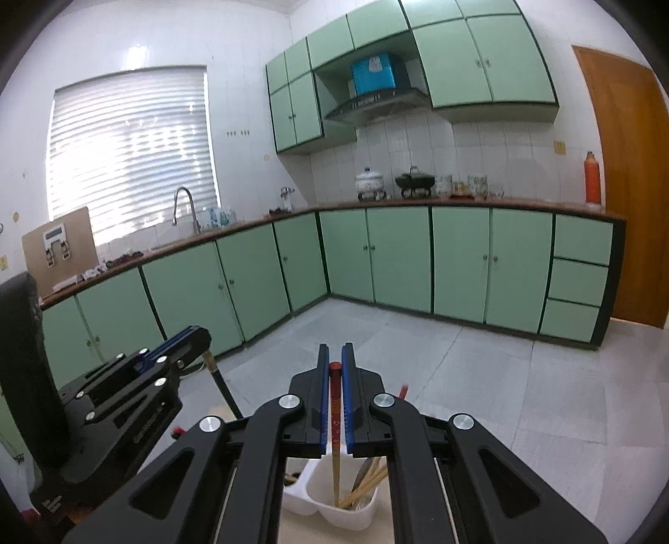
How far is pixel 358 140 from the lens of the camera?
2.081m

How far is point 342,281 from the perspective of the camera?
6.809 ft

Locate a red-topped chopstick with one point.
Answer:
(335, 419)

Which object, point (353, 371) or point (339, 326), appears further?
point (339, 326)

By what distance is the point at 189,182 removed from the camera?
1658 millimetres

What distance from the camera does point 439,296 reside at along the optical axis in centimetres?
153.7

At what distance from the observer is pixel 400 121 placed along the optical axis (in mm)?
1745

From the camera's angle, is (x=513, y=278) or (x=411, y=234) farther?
(x=411, y=234)

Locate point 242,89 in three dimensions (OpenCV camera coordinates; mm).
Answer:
(-864, -1827, 1764)

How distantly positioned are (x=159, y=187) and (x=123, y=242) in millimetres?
490

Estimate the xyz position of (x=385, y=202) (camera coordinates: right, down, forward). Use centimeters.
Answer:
(32.7, -53.5, 158.9)

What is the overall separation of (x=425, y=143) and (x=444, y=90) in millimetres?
630

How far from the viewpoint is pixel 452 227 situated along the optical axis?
1.318m

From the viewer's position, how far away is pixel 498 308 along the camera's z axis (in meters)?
1.277

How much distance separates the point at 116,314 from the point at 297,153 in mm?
2148

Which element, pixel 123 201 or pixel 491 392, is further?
pixel 123 201

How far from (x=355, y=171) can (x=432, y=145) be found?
795 mm

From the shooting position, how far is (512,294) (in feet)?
3.907
